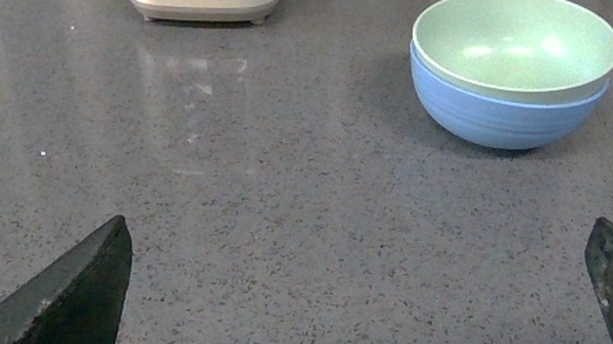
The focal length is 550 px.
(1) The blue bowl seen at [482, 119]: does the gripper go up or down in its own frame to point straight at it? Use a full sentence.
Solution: In the tool frame, the vertical direction toward the blue bowl seen at [482, 119] is down.
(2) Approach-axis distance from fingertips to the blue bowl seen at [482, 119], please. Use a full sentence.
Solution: Along the gripper's pointing direction, the blue bowl seen at [482, 119] lies ahead of the fingertips by 22.8 cm.
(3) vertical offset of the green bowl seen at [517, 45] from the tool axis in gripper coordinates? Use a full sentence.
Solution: In the gripper's own frame, the vertical correction needed to align with the green bowl seen at [517, 45] is 9.7 cm down.
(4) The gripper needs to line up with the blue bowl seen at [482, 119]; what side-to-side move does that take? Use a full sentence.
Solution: Compared with the fingertips, the blue bowl seen at [482, 119] sits off to the side by 10.7 cm to the right.
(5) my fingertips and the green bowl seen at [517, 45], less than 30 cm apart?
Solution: no
